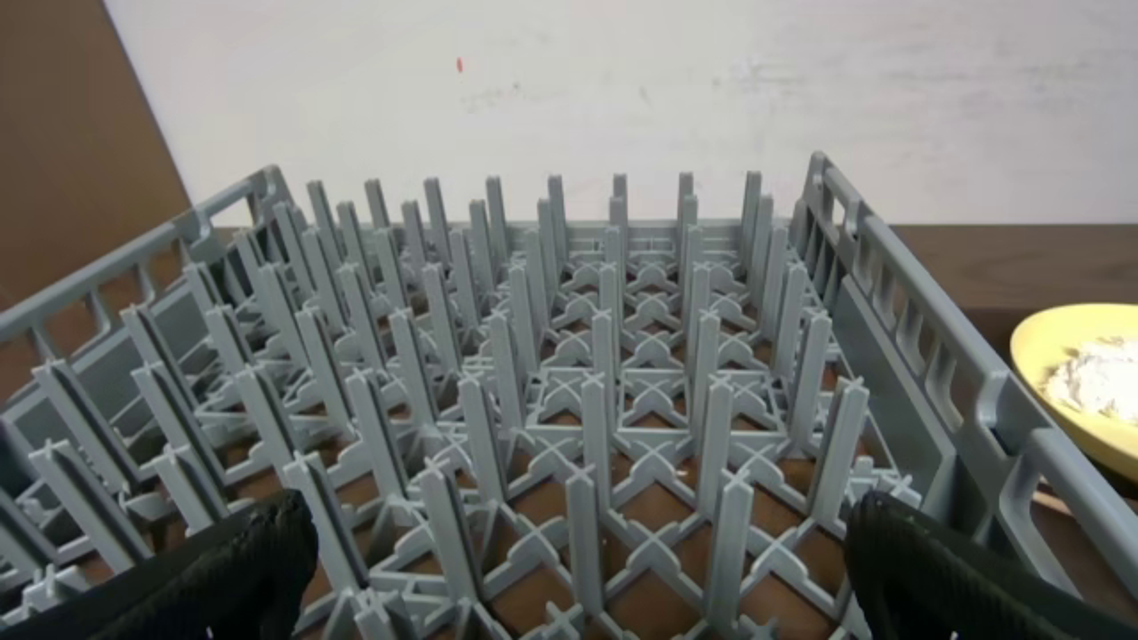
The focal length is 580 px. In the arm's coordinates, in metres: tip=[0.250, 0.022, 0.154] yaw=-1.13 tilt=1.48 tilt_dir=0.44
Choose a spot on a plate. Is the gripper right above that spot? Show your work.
Plate: pixel (1060, 328)
Going straight down, the gripper lands: below the picture
Gap right in the picture ~ 0.320 m
Gap up in the picture ~ 0.260 m
Picture right, in the arm's axes = (cos(yaw), sin(yaw)) = (cos(-1.13), sin(-1.13)) = (0.427, -0.904)
Picture up, in the arm's axes = (-sin(yaw), cos(yaw)) = (0.904, 0.427)
Move = gap right * picture right + gap up * picture up = 0.320 * (0.427, -0.904) + 0.260 * (0.904, 0.427) = (0.372, -0.178) m
Goal = tip + move = (0.250, 0.022) + (0.372, -0.178) = (0.622, -0.156) m
Length of the move = sqrt(0.372**2 + (-0.178)**2) = 0.412 m
Lined up (within 0.02 m)? 0.412 >= 0.02, so no
